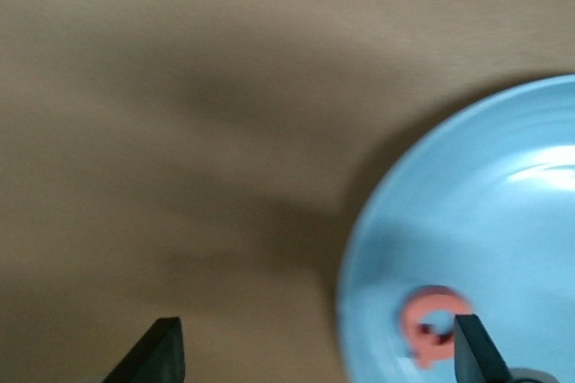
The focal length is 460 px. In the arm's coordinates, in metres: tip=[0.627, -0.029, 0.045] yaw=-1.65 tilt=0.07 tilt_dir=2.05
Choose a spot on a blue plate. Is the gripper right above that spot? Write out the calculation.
Blue plate: at (566, 202)
Spot straight below the gripper: (331, 267)
Error right in the picture ≈ 0.104 m
Error up in the picture ≈ 0.031 m
Picture right, in the arm's axes = (cos(yaw), sin(yaw)) = (cos(-1.65), sin(-1.65)) = (-0.079, -0.997)
Picture up, in the arm's axes = (-sin(yaw), cos(yaw)) = (0.997, -0.079)
Move = error right × picture right + error up × picture up = 0.104 × (-0.079, -0.997) + 0.031 × (0.997, -0.079) = (0.023, -0.106) m
Goal = tip + move = (0.627, -0.029) + (0.023, -0.106) = (0.650, -0.135) m
Length of the move = √(0.023² + (-0.106)²) = 0.108 m
Lined up (within 0.02 m)? 0.108 ≥ 0.02, so no
